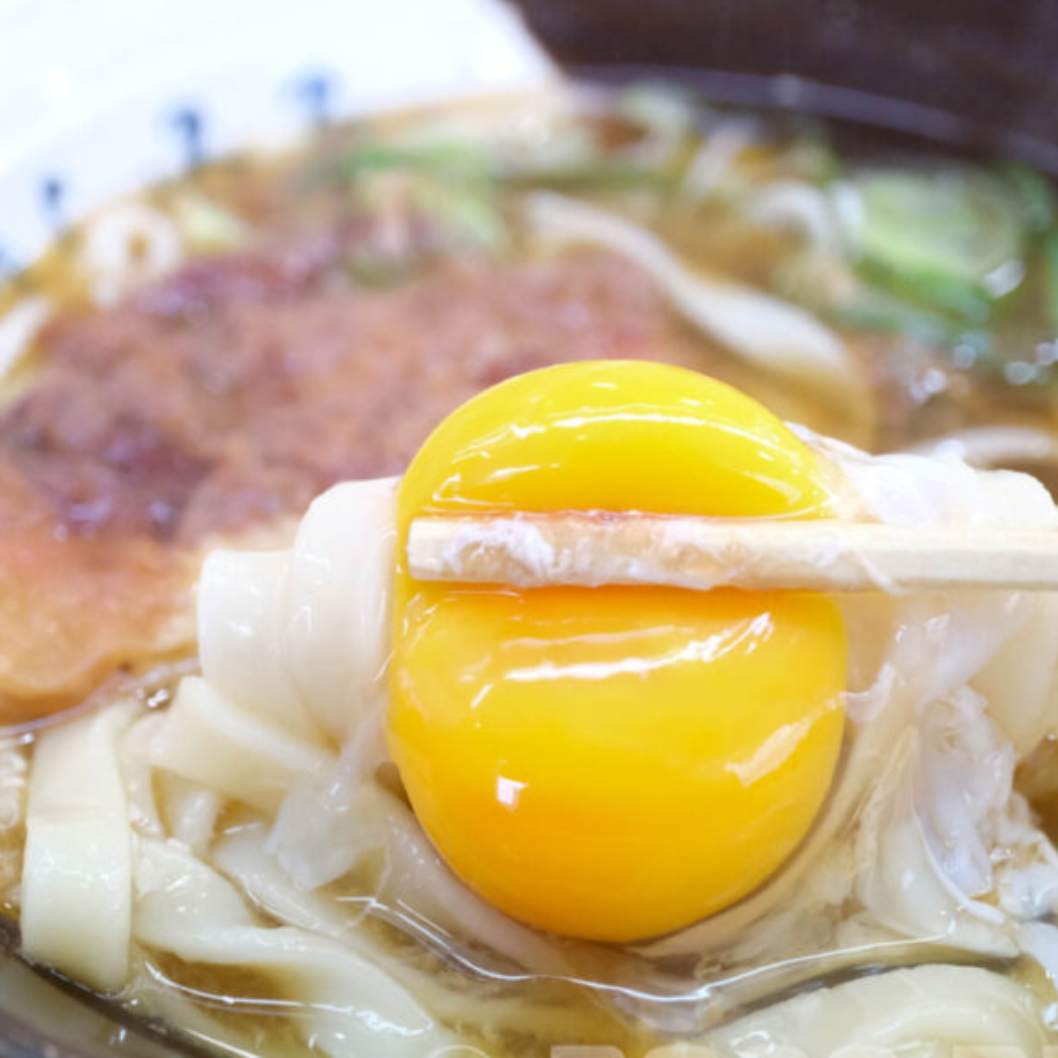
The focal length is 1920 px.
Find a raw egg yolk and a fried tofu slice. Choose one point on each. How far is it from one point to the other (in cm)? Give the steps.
Raw egg yolk: pixel (611, 679), depth ~ 12.8 cm
Fried tofu slice: pixel (205, 444), depth ~ 18.7 cm
Difference in the image plane ~ 4.0 cm
Depth difference = 18.7 - 12.8 = 5.9 cm
Straight-line distance = sqrt(difference in the image plane**2 + depth difference**2) = sqrt(4.0**2 + 5.9**2) = 7.1 cm
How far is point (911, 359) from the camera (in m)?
0.21
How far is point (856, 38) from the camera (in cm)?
24.5
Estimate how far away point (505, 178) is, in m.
0.23
